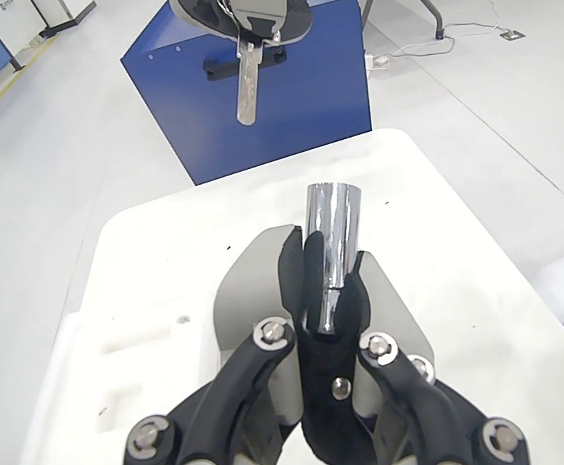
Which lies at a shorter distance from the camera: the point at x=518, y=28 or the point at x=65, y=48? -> The point at x=518, y=28.
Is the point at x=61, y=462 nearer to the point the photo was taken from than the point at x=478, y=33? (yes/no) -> Yes.
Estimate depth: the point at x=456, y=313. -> ~14.2in.
